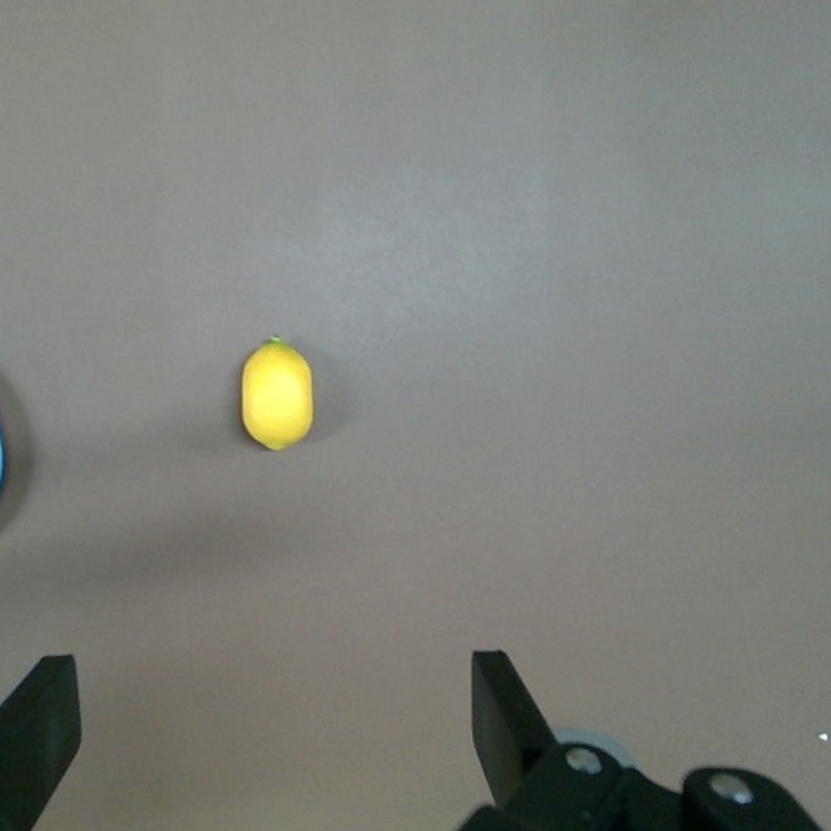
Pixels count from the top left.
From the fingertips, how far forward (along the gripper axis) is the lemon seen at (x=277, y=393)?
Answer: 37.6 centimetres
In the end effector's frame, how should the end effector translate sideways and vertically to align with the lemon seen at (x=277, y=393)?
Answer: 2.0 centimetres left and 3.6 centimetres up
